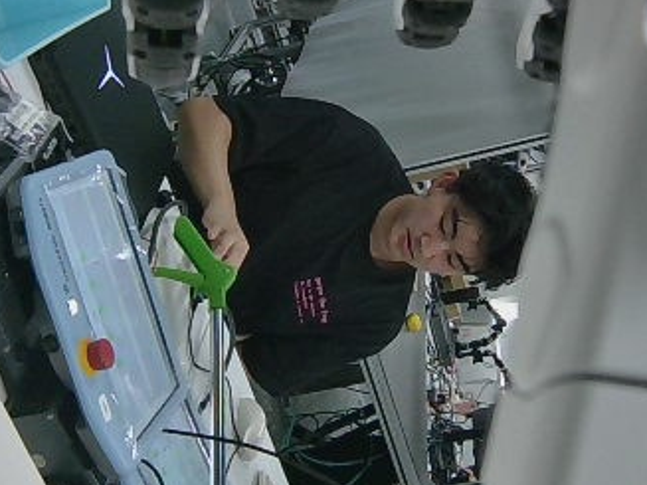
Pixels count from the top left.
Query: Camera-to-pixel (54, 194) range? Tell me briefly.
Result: Roughly 86.0 cm.
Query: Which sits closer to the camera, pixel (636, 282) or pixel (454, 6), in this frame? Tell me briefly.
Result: Looks like pixel (636, 282).
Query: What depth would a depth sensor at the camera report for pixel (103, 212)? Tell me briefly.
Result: Approximately 95.8 cm.
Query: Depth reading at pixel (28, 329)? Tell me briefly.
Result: It's roughly 84.1 cm from the lens.
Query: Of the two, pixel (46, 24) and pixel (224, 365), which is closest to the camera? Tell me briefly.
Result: It's pixel (46, 24).
